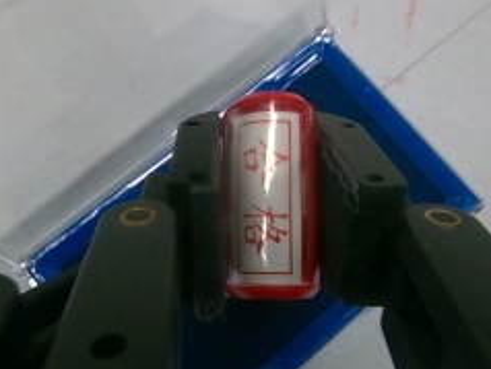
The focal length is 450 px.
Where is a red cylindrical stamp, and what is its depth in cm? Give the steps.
Position in the image: (269, 141)
Edge pixels: (268, 93), (272, 297)
Span in the image = √((272 − 268)² + (297 − 93)²) = 204 px
Real span ≈ 4.7 cm
Depth = focal length × real span / span in the image = 450 × 4.7 / 204 = 10.4 cm
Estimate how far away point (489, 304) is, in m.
0.060
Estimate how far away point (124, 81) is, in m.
0.174
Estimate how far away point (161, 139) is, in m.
0.171
